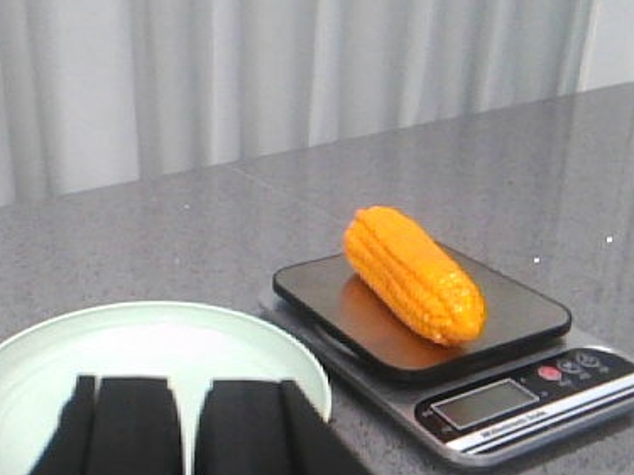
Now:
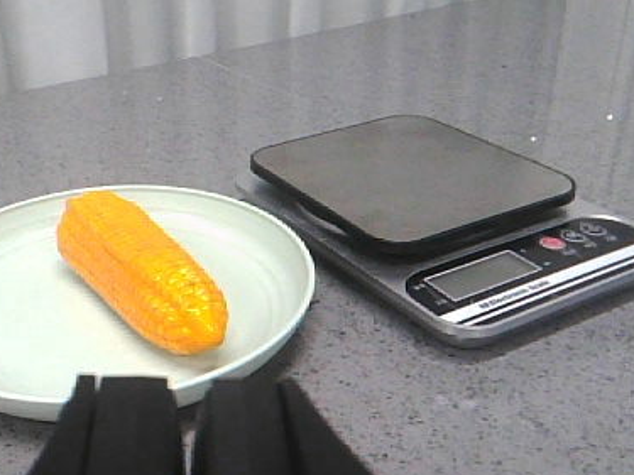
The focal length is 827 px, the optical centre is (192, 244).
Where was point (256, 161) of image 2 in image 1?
[277, 281]
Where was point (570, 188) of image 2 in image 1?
[567, 319]
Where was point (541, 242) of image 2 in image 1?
[540, 372]
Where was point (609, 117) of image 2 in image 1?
[608, 240]
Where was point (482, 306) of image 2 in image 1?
[484, 435]
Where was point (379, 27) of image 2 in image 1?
[393, 138]
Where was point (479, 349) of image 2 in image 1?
[481, 474]
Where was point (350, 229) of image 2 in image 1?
[363, 353]
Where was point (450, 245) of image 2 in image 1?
[456, 373]
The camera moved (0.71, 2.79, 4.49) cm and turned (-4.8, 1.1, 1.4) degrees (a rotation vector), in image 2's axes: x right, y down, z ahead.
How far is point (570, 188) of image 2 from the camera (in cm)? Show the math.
Same point in image 1: (567, 319)
Lens distortion: small
Without the rotation = (567, 319) rotated by (4.8, -1.1, -1.4) degrees = (548, 240)
Shift in y = 240 - 188 = 52 px
Pixels from centre = 240 - 244 = -4 px
Depth = (focal length · move down - pixels from centre · move ahead) / shift = (827 · 2.79 - (-4) · 4.49) / 52 = (2307.33 - (-17.96)) / 52 = 2325.29 / 52 = 44.7 cm
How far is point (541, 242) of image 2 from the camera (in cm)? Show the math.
Same point in image 1: (540, 372)
Lens distortion: small
Without the rotation = (540, 372) rotated by (4.8, -1.1, -1.4) degrees = (521, 293)
Shift in y = 293 - 242 = 51 px
Pixels from centre = 293 - 244 = 49 px
Depth = (focal length · move down - pixels from centre · move ahead) / shift = (827 · 2.79 - 49 · 4.49) / 51 = (2307.33 - 220.01) / 51 = 2087.32 / 51 = 40.9 cm
